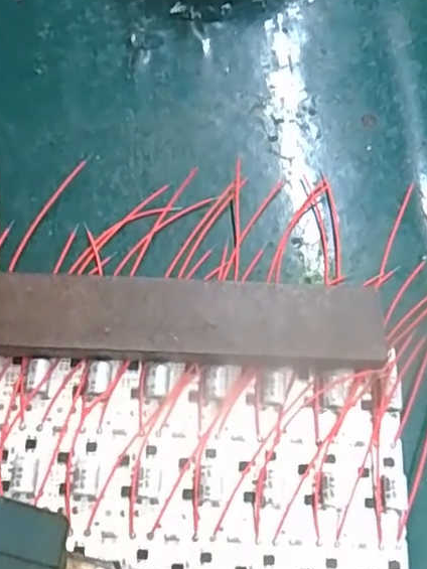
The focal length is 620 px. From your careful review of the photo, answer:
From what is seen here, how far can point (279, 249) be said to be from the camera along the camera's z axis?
11.88 inches

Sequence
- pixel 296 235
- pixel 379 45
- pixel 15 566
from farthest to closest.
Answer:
pixel 379 45, pixel 296 235, pixel 15 566

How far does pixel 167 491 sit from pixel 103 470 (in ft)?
0.092

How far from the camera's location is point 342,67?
33.6 cm

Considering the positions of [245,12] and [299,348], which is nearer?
[299,348]

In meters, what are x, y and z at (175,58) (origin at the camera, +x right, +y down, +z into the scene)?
(-0.021, -0.124, 0.336)

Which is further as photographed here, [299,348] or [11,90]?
[11,90]

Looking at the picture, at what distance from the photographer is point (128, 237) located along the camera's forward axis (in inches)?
11.93

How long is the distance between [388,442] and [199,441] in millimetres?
82

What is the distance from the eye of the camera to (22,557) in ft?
0.536

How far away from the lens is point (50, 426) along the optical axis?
273mm

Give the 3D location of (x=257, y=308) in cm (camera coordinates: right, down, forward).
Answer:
(1.9, 1.0, 27.4)

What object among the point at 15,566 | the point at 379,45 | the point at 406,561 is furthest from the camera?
the point at 379,45

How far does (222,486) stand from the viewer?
259 mm

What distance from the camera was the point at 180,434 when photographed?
27.2cm

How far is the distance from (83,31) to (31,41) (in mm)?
29

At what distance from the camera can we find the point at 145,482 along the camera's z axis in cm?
25.6

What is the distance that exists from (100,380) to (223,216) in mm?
98

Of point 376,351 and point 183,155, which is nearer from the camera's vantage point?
point 376,351

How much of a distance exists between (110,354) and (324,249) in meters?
0.114

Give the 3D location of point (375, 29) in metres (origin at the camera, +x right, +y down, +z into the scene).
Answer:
(0.092, -0.145, 0.344)

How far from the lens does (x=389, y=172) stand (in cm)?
31.7

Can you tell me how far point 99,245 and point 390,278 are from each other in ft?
0.461
